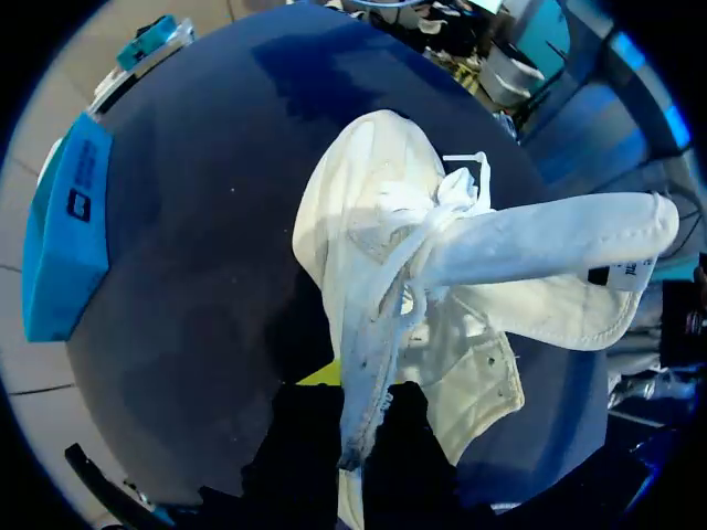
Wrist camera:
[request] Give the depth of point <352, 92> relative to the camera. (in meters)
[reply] About 0.258 meters
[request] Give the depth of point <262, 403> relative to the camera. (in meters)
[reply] About 0.199 meters
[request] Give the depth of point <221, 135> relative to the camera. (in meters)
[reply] About 0.243 meters
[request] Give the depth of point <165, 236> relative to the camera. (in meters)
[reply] About 0.221 meters
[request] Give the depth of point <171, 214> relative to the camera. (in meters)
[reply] About 0.225 meters
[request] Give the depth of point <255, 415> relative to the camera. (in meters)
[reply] About 0.197 meters
